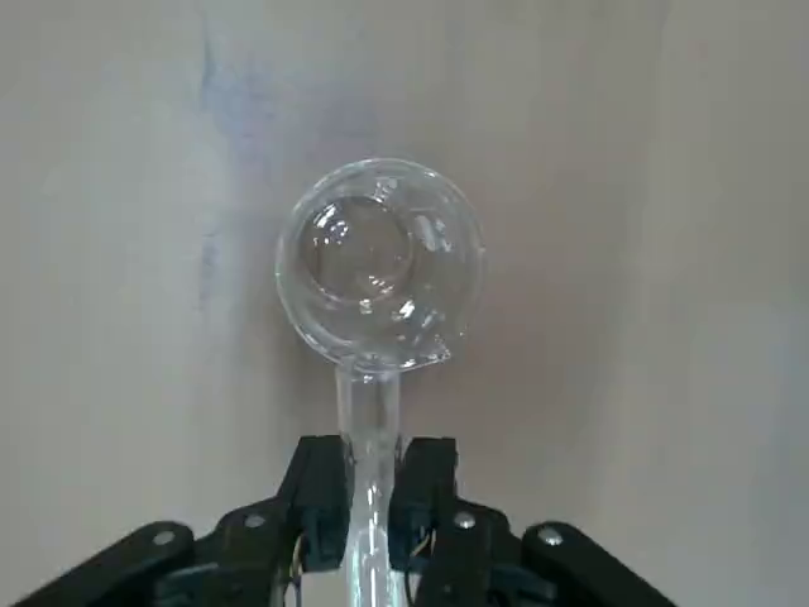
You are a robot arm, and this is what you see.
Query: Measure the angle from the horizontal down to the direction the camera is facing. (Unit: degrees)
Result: 76
